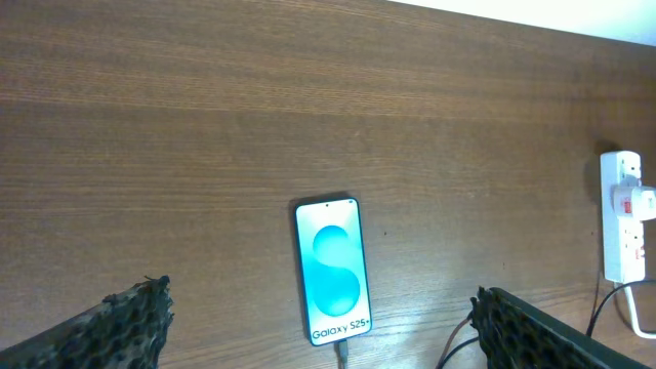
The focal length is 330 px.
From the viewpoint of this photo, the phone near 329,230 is 37.2 centimeters away.
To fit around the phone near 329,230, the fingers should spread 7.4 centimeters.
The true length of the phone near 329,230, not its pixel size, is 15.7 centimeters.
